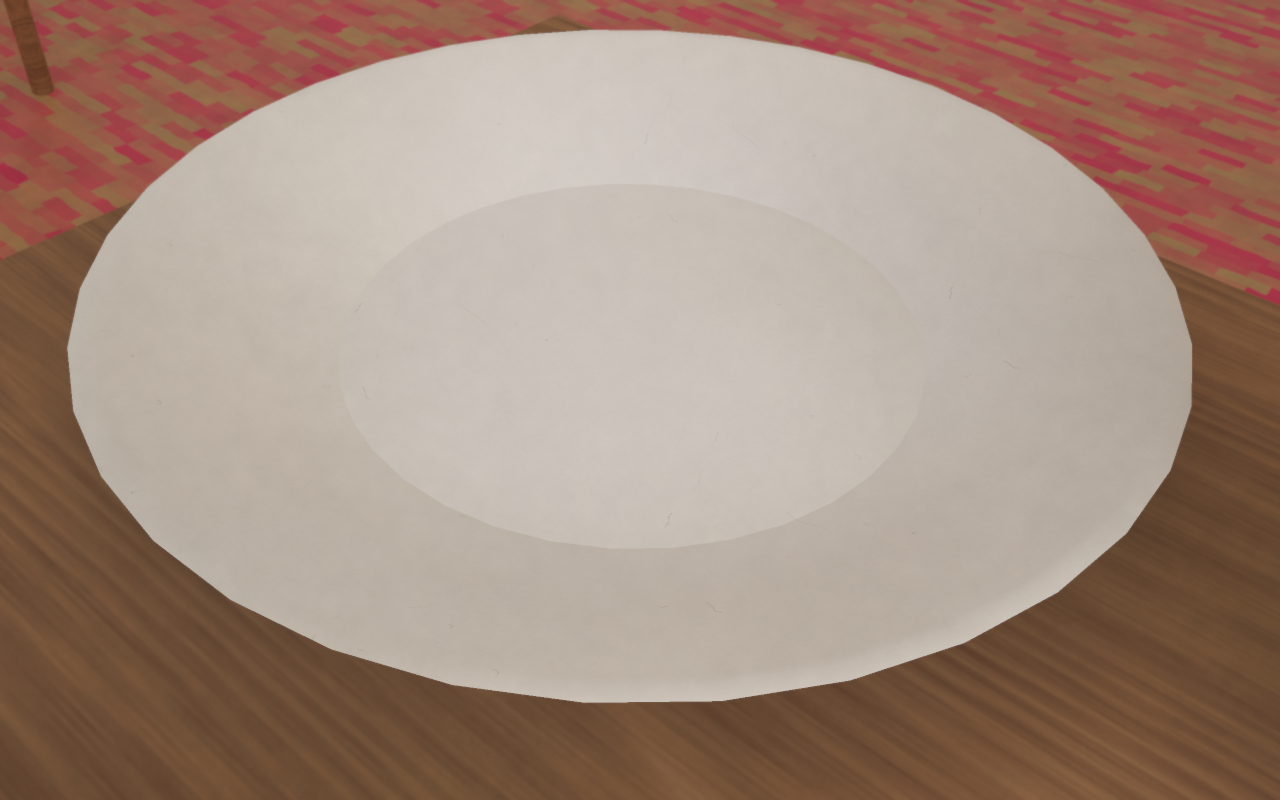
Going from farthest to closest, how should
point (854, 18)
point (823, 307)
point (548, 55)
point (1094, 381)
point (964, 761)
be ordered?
point (854, 18), point (548, 55), point (823, 307), point (1094, 381), point (964, 761)

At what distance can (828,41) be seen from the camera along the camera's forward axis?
1859mm

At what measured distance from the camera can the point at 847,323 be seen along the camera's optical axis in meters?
0.239

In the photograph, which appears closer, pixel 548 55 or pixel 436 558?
pixel 436 558

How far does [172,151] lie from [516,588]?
61.12 inches

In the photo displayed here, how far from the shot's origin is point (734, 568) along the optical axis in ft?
0.613

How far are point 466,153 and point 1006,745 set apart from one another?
0.165 meters

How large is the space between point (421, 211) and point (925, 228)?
10.1 cm

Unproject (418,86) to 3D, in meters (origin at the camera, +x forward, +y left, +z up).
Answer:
(0.278, 0.048, 0.068)

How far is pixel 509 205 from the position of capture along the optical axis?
0.268 metres

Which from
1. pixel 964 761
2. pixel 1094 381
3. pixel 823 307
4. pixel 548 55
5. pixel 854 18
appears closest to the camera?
pixel 964 761

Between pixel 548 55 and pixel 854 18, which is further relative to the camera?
pixel 854 18

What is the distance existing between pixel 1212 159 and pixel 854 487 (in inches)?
63.17

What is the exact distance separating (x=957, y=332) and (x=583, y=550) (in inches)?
3.33

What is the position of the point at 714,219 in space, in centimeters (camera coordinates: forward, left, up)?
(26.5, -1.5, 3.7)

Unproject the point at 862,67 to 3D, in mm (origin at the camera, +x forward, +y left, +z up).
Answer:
(283, -49, 73)

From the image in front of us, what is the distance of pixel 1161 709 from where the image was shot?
0.179 metres

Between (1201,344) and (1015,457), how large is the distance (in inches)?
2.64

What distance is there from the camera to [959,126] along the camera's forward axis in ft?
0.876

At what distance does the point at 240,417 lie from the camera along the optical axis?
8.05 inches

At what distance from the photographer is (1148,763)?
6.79 inches

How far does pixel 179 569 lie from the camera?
19.5 cm
